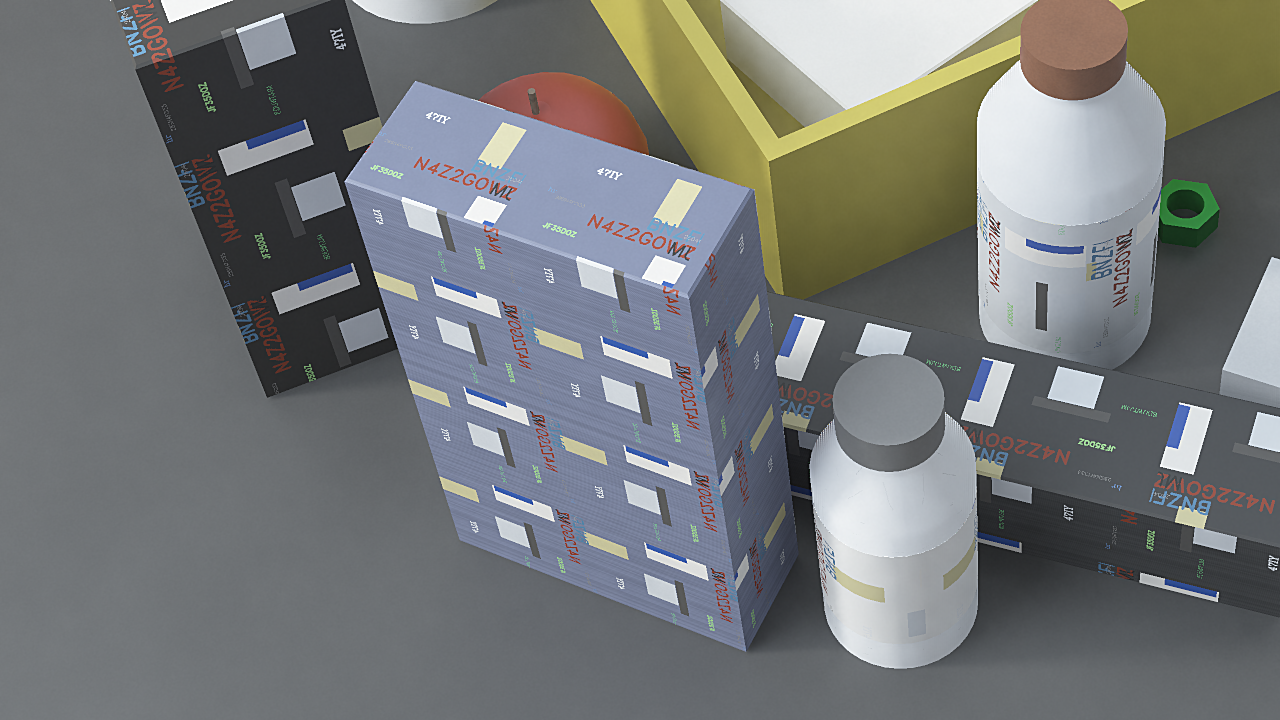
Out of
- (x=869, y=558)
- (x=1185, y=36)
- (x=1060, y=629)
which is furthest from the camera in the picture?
(x=1185, y=36)

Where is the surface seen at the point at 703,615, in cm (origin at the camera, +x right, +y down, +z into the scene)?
(1.9, 7.6, 77.5)

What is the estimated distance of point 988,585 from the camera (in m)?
0.79

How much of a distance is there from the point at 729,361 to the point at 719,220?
0.05 metres

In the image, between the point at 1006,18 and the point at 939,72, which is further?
the point at 1006,18

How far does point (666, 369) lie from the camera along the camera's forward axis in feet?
2.20

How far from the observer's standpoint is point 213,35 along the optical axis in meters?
0.73

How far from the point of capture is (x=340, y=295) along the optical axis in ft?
2.73

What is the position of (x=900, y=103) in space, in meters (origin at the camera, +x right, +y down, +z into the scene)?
(0.080, -0.079, 0.802)

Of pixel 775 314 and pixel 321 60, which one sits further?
pixel 775 314

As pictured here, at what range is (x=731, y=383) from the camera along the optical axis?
0.69 m

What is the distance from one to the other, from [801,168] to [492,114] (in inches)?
6.04

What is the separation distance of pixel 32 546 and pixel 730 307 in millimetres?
284

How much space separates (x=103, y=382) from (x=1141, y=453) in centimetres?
34.5

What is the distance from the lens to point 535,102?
829mm

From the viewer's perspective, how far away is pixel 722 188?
0.66 metres

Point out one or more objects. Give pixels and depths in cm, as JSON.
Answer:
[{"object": "bottle", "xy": [1069, 190], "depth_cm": 75.1}, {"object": "nut", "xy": [1192, 201], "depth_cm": 85.6}]

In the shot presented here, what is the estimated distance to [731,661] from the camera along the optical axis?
2.562 ft
